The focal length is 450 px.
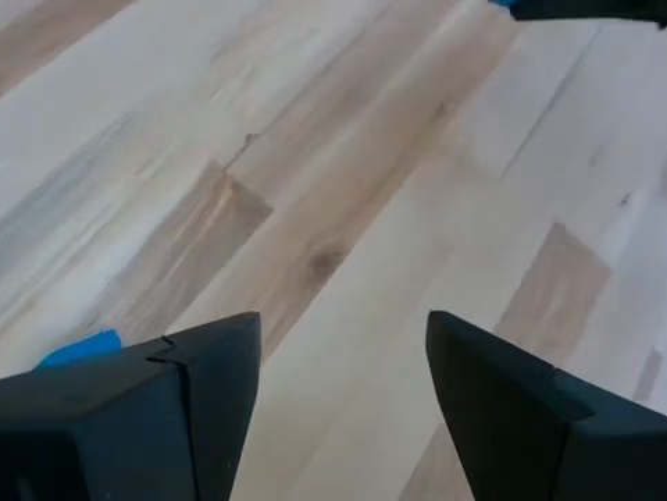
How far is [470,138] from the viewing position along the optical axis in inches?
11.09

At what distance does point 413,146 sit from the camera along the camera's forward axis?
26.7 cm

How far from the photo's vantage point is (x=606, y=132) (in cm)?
32.1

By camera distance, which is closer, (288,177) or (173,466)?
(173,466)

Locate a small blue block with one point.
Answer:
(75,347)

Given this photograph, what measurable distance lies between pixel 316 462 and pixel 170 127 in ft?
0.577

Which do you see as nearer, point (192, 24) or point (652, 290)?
point (192, 24)

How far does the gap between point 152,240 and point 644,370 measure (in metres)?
0.284

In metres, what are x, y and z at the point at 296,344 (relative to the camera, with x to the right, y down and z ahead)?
(-0.018, 0.045, 0.213)

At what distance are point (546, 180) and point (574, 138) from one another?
0.145 ft

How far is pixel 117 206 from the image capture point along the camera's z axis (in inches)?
8.04

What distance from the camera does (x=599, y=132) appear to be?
0.319 meters

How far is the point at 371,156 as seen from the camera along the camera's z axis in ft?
0.839

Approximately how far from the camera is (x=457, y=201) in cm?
26.5

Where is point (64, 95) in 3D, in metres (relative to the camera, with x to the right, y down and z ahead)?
(-0.132, -0.076, 0.211)

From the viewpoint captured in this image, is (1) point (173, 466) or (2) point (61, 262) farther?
(2) point (61, 262)

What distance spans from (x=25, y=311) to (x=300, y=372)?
12.2 cm

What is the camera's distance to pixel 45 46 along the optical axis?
214 millimetres
